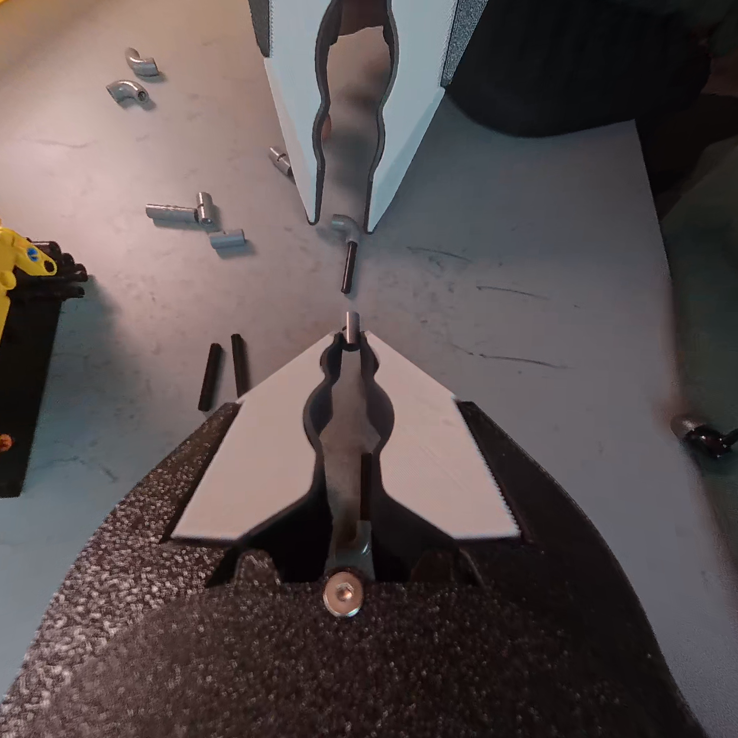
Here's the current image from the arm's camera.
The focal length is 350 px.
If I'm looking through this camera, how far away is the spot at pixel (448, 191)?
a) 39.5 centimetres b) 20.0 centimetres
b
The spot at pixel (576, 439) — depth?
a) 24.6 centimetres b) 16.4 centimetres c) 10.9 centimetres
b
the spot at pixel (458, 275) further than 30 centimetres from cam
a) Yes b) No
b
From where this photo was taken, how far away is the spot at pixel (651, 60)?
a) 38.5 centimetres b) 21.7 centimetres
b
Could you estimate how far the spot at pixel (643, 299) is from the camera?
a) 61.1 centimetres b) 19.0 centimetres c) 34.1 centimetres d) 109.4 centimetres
b
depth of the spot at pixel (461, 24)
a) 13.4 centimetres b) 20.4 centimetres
a
